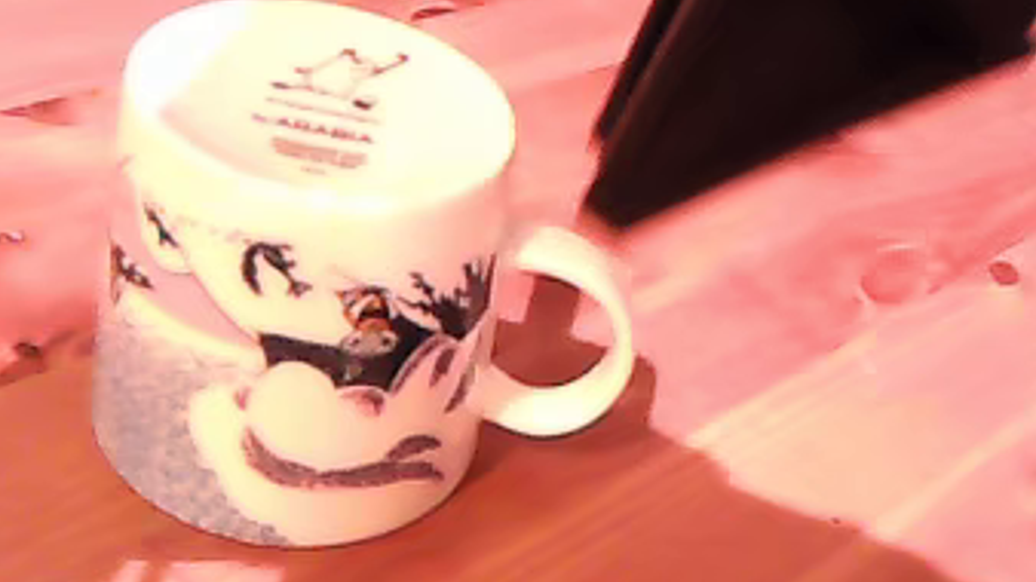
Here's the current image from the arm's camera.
Is the cup at 314,237 nearer to the camera than the white loop handle at 553,252, or the other way round? Reply in plain English.
For the white loop handle at 553,252 versus the cup at 314,237, closer to the camera is the cup.
How wide does the hand have to open to take the cup at 314,237? Reply in plain English.
The breadth of the cup at 314,237 is about 10.3 cm.
Measure the white loop handle at 553,252 to the cup at 314,237, straight line. Reply in plain English.
The distance from the white loop handle at 553,252 to the cup at 314,237 is 6.0 cm.
